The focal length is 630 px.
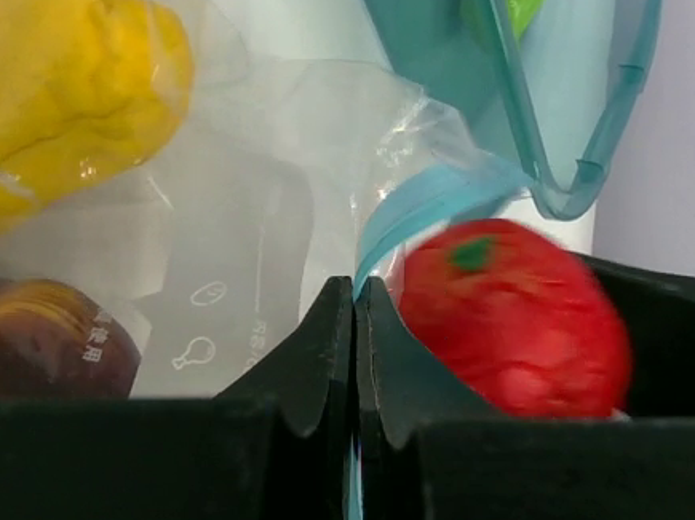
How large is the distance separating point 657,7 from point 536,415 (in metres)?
0.478

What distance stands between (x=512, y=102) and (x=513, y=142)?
34 millimetres

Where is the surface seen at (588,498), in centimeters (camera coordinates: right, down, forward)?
(1.2, 1.2, 3.2)

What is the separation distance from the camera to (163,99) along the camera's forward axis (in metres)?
0.177

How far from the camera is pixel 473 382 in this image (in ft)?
0.466

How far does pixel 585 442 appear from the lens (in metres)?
0.033

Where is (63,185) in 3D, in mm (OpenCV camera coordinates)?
(-79, -21, 172)

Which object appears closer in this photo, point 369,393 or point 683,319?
point 369,393

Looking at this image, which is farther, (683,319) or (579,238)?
(579,238)

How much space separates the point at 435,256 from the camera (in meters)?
0.157

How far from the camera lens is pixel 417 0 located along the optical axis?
26.8 centimetres

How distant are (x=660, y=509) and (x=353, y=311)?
0.089m

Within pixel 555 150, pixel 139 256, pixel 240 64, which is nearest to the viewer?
pixel 139 256

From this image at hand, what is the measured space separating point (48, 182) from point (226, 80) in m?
0.096

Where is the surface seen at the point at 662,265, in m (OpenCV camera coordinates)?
(0.328, 0.005, 0.648)

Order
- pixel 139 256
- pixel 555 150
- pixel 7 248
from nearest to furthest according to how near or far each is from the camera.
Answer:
1. pixel 7 248
2. pixel 139 256
3. pixel 555 150

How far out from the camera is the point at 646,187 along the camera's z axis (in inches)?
25.50

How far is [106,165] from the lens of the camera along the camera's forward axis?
17.8 cm

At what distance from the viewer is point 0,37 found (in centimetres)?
14.9

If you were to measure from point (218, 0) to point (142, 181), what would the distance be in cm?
7.6

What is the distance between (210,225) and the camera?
0.247 m

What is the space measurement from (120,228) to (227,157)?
54 mm

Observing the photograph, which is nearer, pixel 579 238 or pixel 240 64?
pixel 240 64
